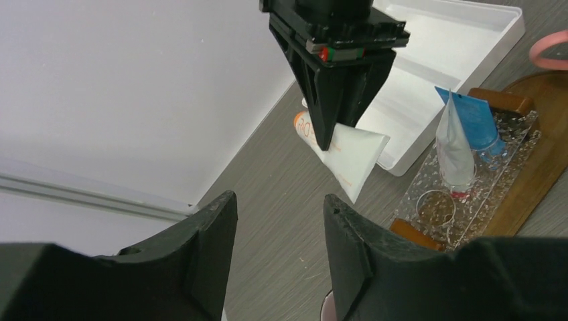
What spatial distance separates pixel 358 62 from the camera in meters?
0.200

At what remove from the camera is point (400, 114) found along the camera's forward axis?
0.487 metres

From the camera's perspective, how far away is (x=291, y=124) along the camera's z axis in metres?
0.684

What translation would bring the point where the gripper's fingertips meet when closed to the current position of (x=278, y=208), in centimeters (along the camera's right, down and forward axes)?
(-0.8, 8.1, 47.7)

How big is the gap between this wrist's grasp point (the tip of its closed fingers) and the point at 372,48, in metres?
0.127

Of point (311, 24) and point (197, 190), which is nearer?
point (311, 24)

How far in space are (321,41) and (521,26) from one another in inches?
14.57

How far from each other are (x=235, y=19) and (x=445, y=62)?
0.421 m

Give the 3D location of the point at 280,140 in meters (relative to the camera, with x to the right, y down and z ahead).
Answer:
(-0.008, -0.052, 0.694)

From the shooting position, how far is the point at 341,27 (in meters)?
0.191

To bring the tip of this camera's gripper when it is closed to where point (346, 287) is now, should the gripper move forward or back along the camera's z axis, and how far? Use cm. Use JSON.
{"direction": "back", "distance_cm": 6.0}

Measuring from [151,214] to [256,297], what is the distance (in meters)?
0.418

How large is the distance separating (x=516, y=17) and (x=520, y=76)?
7.6 centimetres

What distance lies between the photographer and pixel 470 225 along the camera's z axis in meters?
0.298

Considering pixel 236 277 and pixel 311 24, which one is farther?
pixel 236 277

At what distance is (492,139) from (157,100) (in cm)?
63.1

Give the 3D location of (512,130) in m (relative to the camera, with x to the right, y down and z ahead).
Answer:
(0.233, -0.033, 0.292)

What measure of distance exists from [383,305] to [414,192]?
1.021 ft

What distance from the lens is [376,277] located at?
0.062 m

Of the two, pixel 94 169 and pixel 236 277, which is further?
pixel 94 169

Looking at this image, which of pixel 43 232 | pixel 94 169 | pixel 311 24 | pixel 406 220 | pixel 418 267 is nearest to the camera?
pixel 418 267

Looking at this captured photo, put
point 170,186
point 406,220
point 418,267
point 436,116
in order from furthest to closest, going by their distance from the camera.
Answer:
point 170,186 → point 436,116 → point 406,220 → point 418,267

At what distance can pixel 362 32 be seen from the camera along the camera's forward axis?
19.8cm

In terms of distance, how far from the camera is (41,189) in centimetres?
65.1

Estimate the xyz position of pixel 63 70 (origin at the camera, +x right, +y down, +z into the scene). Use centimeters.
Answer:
(-42.7, -17.8, 55.4)

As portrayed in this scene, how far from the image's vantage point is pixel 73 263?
0.038 metres

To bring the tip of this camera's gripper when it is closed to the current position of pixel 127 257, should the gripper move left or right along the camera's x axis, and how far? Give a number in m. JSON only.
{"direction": "left", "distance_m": 0.029}
